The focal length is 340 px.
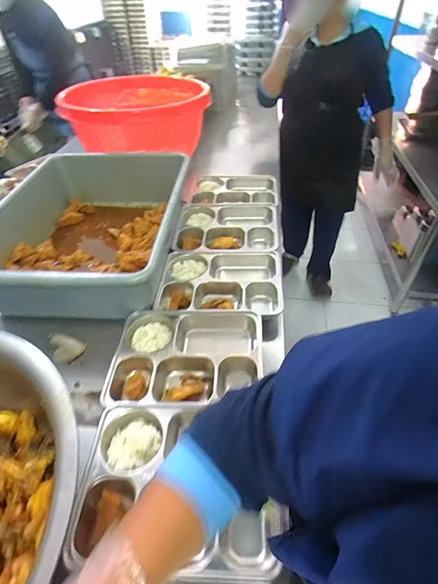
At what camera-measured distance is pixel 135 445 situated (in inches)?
21.48

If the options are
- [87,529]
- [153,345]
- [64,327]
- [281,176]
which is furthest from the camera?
[281,176]

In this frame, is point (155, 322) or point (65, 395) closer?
point (65, 395)

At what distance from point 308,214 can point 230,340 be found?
2.007m

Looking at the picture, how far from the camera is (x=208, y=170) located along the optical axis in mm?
1817

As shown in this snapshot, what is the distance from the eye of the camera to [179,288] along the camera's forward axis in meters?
0.856

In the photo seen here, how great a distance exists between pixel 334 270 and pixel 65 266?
2187mm

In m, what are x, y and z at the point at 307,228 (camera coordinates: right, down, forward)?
(0.689, -0.497, 2.650)

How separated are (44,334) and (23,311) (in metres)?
0.077

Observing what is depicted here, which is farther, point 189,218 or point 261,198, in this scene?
point 261,198

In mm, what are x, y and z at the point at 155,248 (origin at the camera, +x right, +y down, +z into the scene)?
(-140, -97, 751)

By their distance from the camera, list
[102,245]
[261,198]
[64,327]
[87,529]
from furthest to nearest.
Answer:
[102,245] → [261,198] → [64,327] → [87,529]

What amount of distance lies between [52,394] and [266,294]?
540 millimetres

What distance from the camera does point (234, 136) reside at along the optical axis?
99.51 inches

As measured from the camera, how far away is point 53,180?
115.1 cm

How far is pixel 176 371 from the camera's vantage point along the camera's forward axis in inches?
26.90

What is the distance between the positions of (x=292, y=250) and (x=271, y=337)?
2174 millimetres

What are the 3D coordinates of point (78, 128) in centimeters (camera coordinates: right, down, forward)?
(-51.6, -60.1, 125.2)

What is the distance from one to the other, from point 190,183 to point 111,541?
1.162 metres

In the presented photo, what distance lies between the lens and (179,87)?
5.393 feet

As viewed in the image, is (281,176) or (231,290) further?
(281,176)

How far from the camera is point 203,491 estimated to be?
29.8 cm

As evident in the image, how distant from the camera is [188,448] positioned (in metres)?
0.320
